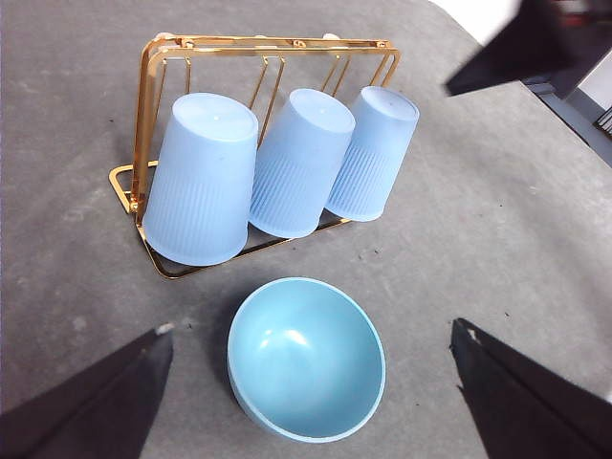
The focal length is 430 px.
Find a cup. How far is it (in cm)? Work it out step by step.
Pixel: (196, 215)
Endpoints: (186, 263), (228, 98)
Size in the image = √((228 - 186)² + (263 - 98)²) = 170 px
True size ≈ 12.4 cm
Distance = focal length × true size / size in the image = 430 × 12.4 / 170 = 31.4 cm
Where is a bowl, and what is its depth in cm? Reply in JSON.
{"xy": [307, 358], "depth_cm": 35.8}
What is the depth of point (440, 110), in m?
0.72
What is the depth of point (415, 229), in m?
0.52
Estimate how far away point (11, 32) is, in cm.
46.8
